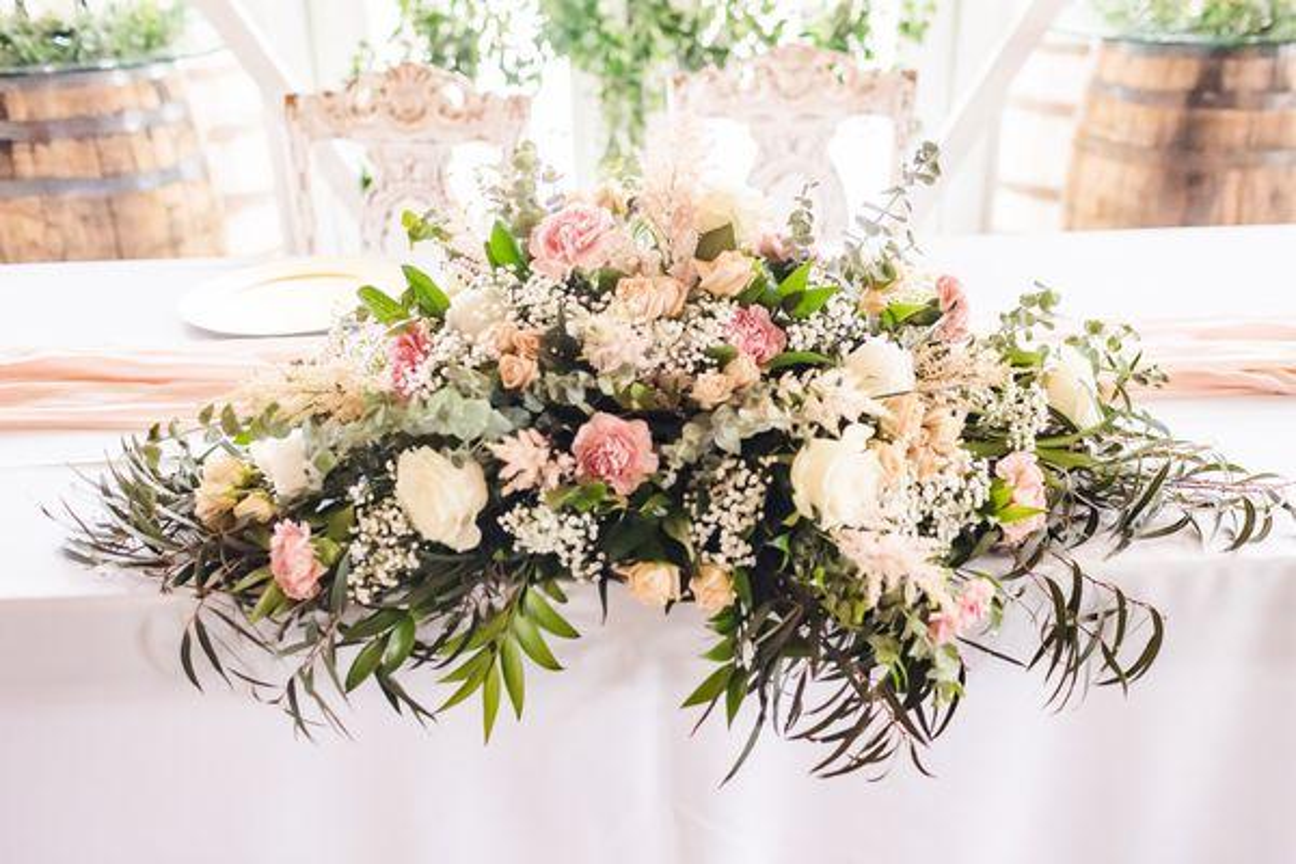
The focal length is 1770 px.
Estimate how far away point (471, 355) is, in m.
1.30
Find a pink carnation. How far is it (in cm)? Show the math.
Location: (1022, 493)
Opposite edges: (1020, 452), (1024, 538)
Span in the image = √((1024 − 1020)² + (538 − 452)²) = 86 px
Real span ≈ 6.5 cm
Distance = focal length × real span ÷ span in the image = 1770 × 6.5 ÷ 86 = 133.8 cm
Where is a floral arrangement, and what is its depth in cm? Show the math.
Location: (675, 476)
Opposite edges: (104, 484), (1262, 484)
Span in the image = 1262 − 104 = 1158 px
Real span ≈ 85.1 cm
Distance = focal length × real span ÷ span in the image = 1770 × 85.1 ÷ 1158 = 130.1 cm
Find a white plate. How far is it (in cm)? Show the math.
Location: (286, 297)
Opposite edges: (180, 316), (400, 275)
Span in the image = √((400 − 180)² + (316 − 275)²) = 224 px
Real span ≈ 25.3 cm
Distance = focal length × real span ÷ span in the image = 1770 × 25.3 ÷ 224 = 199.9 cm
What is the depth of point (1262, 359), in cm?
170.9
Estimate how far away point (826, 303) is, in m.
1.32
